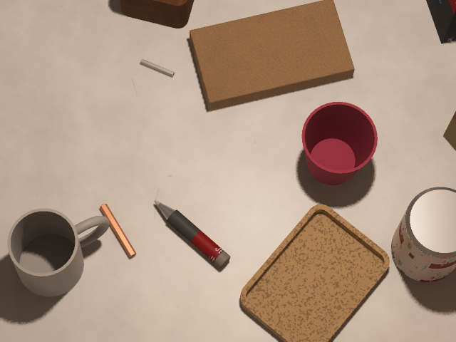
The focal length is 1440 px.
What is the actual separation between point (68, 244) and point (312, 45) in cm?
34.4

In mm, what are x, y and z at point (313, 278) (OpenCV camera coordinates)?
(91, 114, 1524)

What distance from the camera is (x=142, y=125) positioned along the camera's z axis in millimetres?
1575

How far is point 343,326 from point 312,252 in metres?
0.085

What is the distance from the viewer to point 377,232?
5.070 ft

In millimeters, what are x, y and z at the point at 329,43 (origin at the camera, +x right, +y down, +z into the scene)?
(112, -141, 1585)

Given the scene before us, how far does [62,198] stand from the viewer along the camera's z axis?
5.073 feet

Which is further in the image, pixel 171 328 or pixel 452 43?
pixel 452 43

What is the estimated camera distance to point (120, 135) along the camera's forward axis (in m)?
1.570

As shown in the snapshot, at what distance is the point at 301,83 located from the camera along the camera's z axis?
1.576 metres

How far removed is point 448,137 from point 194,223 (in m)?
0.292

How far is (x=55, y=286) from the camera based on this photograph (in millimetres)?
1473

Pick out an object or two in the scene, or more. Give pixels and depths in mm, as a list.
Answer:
- marker [194,235]: 1521 mm

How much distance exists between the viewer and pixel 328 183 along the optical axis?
155.1cm

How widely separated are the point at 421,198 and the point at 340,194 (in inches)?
5.31

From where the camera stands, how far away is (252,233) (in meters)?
1.541
